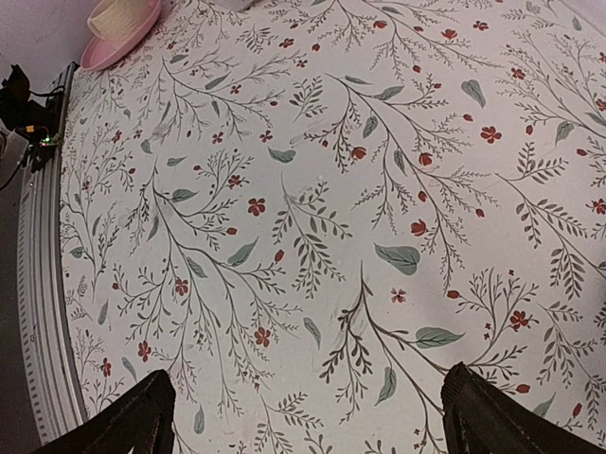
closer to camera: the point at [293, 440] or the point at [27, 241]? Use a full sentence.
Of the two, the point at [293, 440] and the point at [27, 241], the one nearest the camera is the point at [293, 440].
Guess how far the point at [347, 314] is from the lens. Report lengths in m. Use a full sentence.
Relative to the camera, the point at [347, 314] sits at a depth of 0.215 meters.
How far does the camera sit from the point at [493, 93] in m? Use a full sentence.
Seen from the camera, the point at [493, 93] lies at a depth of 0.230 meters.
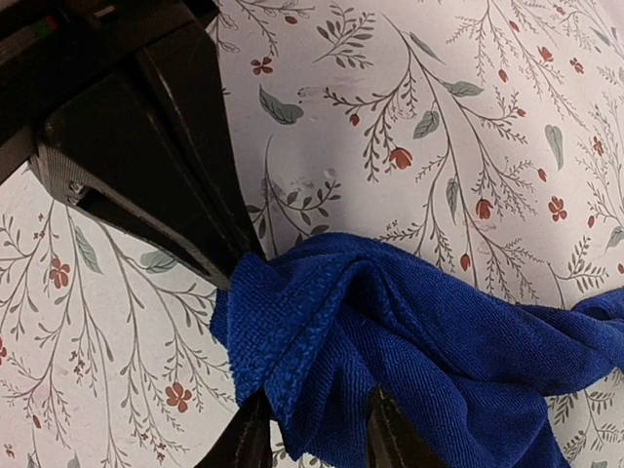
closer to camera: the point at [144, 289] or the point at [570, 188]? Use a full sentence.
Of the two, the point at [144, 289] and the point at [570, 188], the one nearest the camera is the point at [144, 289].
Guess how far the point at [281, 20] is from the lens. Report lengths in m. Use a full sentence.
Relative to the camera, the point at [281, 20] sits at a depth of 0.167 meters.
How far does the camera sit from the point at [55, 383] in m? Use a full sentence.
Seen from the camera, the point at [55, 383] lies at a depth of 0.128 meters.
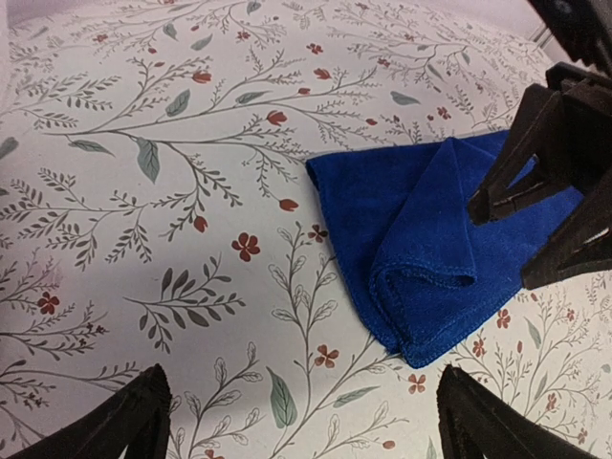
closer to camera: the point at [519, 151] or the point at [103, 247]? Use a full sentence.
Of the two, the point at [519, 151] and the point at [103, 247], the one nearest the camera is the point at [519, 151].
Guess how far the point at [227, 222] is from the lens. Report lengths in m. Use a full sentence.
Relative to the camera, the point at [227, 222] sits at a depth of 0.195 meters.
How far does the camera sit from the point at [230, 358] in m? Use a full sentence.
Seen from the camera, the point at [230, 358] lies at a depth of 0.163 meters.
